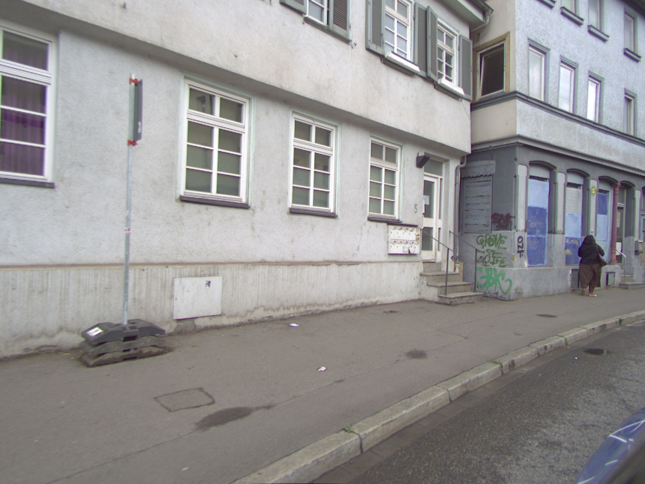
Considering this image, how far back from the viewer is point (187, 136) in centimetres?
553

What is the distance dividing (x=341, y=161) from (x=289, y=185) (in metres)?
1.37

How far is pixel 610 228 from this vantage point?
13472 mm

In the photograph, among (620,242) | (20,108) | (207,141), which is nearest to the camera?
(20,108)

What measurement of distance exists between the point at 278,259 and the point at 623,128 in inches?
519

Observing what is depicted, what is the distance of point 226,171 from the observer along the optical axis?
598 cm

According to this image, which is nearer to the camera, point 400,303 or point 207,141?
point 207,141

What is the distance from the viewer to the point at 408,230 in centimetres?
902

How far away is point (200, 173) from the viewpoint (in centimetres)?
578

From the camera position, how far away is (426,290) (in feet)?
30.8

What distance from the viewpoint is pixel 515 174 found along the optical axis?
33.5 feet

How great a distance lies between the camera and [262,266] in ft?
20.4

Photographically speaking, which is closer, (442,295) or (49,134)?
(49,134)

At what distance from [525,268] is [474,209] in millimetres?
1975

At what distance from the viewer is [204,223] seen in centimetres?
564

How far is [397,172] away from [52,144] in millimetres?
6608

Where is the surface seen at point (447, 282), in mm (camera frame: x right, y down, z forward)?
(2830, 878, 9321)

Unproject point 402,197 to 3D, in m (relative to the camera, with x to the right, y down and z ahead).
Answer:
(1.77, -0.95, 9.04)

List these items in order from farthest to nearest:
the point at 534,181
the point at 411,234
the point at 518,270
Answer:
the point at 534,181 > the point at 518,270 > the point at 411,234

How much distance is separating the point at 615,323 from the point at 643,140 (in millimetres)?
9481

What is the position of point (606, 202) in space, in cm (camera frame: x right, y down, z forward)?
(907, -123, 1332)

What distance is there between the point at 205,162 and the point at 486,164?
7934 mm

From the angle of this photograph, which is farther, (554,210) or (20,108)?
(554,210)
